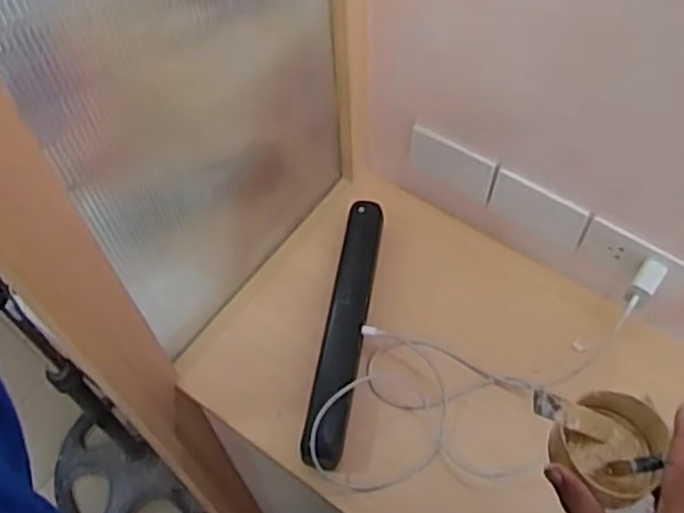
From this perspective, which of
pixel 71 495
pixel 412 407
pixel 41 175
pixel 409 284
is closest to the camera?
pixel 41 175

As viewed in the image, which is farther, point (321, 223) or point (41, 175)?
point (321, 223)

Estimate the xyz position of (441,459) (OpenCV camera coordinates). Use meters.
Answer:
(0.113, 0.231, 0.807)

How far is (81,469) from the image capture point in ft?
5.166

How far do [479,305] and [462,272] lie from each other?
0.174 ft

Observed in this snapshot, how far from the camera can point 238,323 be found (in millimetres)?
909

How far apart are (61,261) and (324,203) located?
18.50 inches

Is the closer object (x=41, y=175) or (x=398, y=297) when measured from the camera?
(x=41, y=175)

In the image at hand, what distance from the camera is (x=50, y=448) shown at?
5.317 ft

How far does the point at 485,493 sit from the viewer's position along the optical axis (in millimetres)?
782

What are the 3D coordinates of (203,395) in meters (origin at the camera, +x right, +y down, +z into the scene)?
(-0.170, 0.171, 0.874)

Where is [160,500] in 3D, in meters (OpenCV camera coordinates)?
(-0.400, 0.539, 1.571)

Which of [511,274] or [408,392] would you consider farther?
[511,274]

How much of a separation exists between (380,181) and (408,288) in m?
0.174

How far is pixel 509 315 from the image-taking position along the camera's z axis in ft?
2.979

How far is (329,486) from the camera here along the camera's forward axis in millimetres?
800

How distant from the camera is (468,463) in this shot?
801 mm

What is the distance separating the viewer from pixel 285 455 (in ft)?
2.735

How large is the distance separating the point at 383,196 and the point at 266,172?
0.169 m

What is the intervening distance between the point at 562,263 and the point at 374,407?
30.7 centimetres

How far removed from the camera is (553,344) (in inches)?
34.56

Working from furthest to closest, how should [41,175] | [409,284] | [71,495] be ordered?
[71,495] → [409,284] → [41,175]

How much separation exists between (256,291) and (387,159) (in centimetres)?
25.7
